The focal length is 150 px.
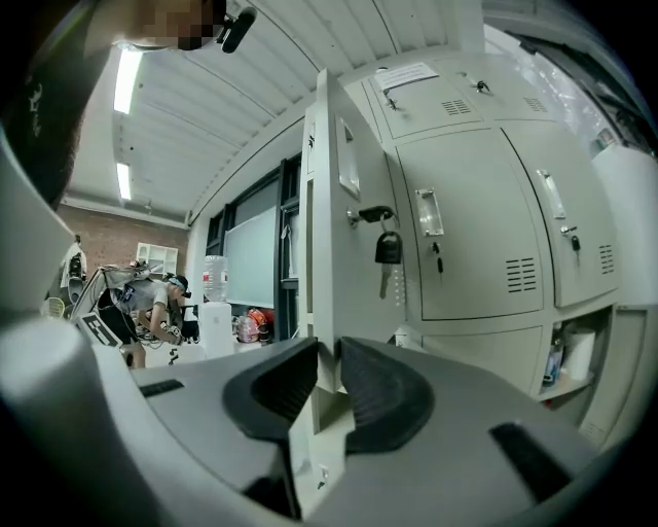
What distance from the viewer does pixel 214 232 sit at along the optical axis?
2.918m

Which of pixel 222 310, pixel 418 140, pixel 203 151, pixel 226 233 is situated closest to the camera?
pixel 418 140

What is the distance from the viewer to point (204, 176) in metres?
2.080

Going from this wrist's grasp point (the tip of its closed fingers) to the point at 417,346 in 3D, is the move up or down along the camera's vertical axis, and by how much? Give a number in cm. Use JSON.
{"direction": "down", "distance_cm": 11.7}

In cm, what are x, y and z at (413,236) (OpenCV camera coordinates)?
(17.7, -5.2, 29.5)

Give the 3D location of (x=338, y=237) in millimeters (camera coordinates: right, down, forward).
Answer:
(8, -19, 123)

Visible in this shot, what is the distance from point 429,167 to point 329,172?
309 millimetres

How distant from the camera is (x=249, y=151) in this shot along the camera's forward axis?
5.477 ft

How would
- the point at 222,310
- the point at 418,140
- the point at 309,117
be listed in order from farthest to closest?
the point at 222,310 > the point at 309,117 > the point at 418,140

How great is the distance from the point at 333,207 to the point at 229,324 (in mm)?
1653

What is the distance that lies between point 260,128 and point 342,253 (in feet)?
7.470

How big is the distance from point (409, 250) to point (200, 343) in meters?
1.863

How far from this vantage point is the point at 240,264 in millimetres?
2125

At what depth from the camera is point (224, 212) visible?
2549 millimetres

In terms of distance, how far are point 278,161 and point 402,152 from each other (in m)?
1.966

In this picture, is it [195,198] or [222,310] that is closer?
[222,310]

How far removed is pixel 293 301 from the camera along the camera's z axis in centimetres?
156.6

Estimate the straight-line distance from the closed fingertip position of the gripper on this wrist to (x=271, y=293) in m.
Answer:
1.682

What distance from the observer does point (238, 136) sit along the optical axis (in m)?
1.511

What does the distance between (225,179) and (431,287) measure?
2880 millimetres

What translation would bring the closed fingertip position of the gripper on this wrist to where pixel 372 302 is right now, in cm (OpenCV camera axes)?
(5.2, -1.1, 4.6)

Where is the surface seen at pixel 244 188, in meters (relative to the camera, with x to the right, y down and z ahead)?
(-1.398, -1.207, 2.259)

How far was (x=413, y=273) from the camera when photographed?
28.8cm

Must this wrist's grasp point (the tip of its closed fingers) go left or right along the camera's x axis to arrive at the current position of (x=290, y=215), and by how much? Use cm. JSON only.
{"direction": "left", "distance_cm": 40.9}

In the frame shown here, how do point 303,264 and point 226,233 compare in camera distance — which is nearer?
point 303,264

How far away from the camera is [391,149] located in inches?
13.10
